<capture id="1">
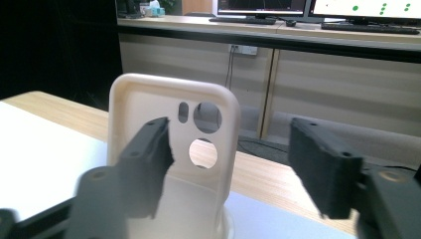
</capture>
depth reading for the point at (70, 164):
0.298 metres.
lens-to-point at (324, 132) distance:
0.087 metres.
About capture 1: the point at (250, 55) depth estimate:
1.267 metres.
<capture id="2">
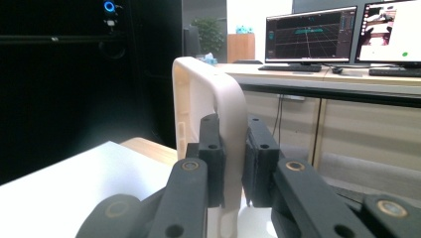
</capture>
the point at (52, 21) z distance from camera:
1.200 metres.
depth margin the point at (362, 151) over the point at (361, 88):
0.330 metres.
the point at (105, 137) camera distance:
1.582 metres.
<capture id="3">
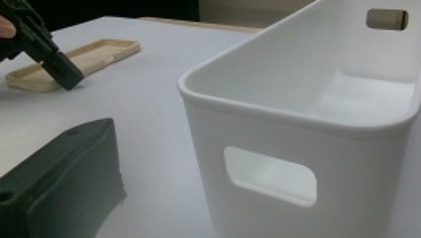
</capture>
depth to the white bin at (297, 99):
0.278 metres.
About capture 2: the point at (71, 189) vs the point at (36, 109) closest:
The point at (71, 189).
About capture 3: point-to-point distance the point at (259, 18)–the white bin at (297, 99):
1.546 metres.
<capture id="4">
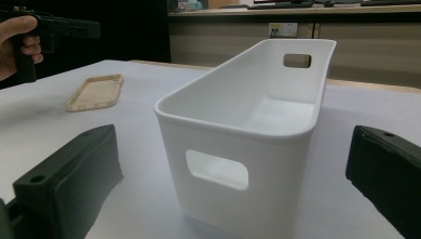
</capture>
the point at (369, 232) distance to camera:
0.177 metres.
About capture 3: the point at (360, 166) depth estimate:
0.113 metres.
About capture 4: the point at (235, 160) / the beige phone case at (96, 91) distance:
0.438 metres.
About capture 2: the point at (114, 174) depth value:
0.530 metres.
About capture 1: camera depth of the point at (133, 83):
0.130 metres.
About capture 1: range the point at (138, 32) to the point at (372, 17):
1.282 metres.
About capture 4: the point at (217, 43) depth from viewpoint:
1.681 metres.
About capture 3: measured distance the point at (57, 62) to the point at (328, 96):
0.298 metres.
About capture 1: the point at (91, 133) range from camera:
0.399 metres.
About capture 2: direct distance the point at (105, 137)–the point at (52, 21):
0.793 metres.
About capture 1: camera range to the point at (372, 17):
1.192 metres.
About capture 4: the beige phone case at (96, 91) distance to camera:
0.482 metres.
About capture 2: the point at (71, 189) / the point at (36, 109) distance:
1.012 metres.
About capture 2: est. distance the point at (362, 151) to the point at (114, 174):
1.367 metres.
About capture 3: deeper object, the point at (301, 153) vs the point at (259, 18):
The point at (259, 18).
